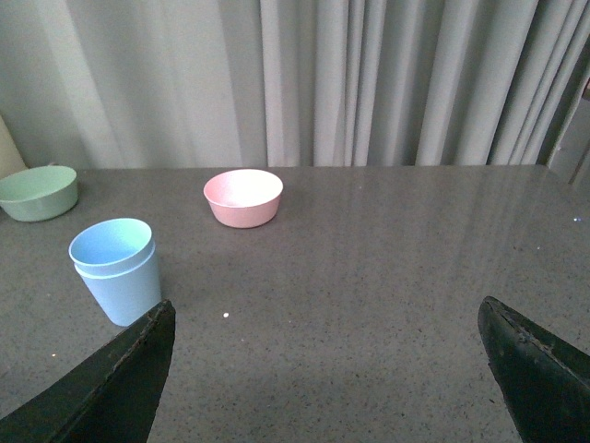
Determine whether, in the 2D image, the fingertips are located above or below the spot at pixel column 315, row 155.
Below.

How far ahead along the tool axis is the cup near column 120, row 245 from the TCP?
Around 26.0 cm.

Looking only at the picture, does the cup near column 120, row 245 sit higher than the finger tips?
Yes.

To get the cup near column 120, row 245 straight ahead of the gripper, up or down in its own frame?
Down.

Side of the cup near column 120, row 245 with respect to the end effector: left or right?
Left.

